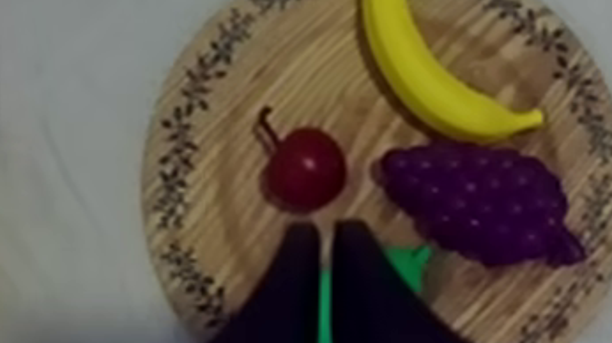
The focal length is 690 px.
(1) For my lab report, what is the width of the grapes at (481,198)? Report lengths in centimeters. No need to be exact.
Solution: 7
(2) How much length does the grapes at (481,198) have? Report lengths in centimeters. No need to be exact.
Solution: 12
